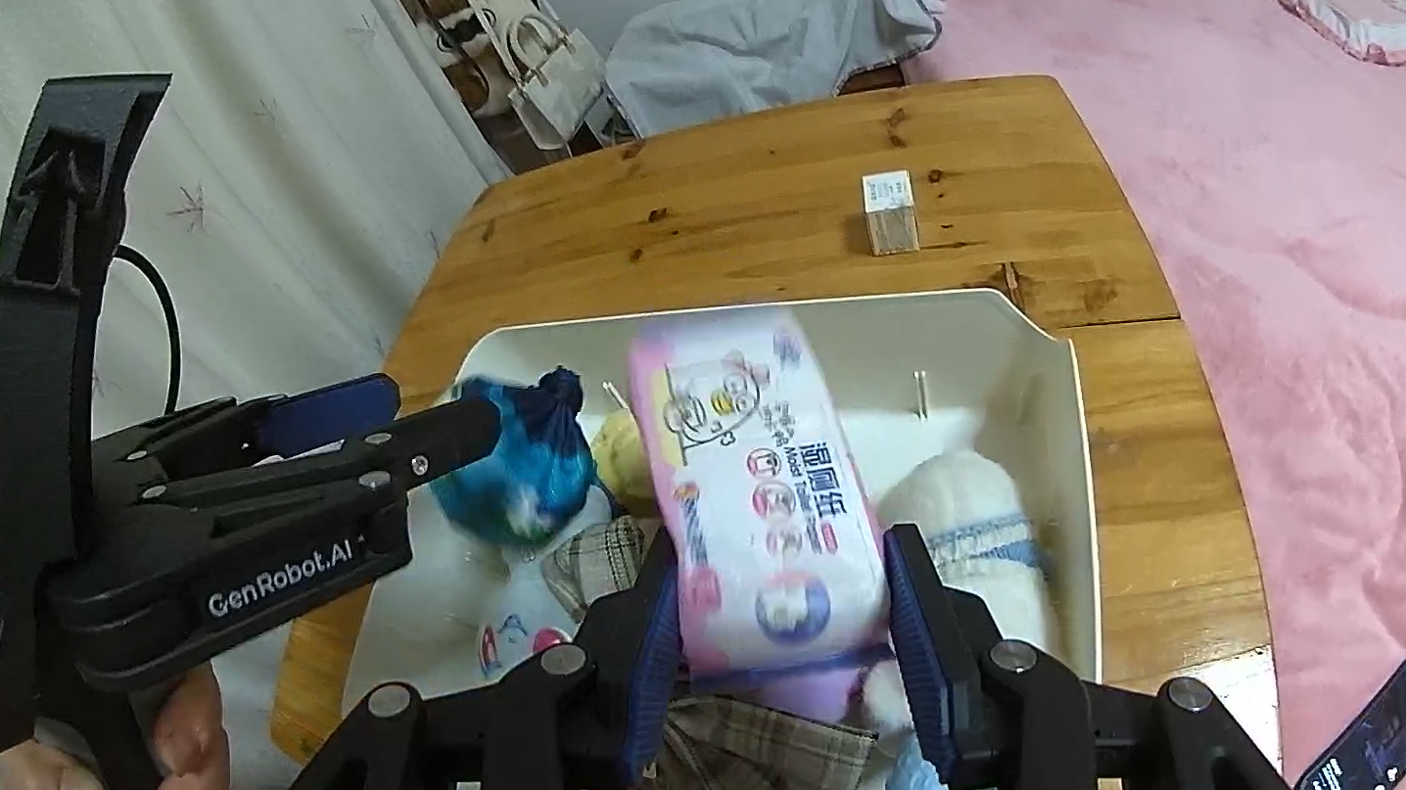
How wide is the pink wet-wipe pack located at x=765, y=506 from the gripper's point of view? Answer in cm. 3.6
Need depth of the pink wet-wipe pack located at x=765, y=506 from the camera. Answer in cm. 10.5
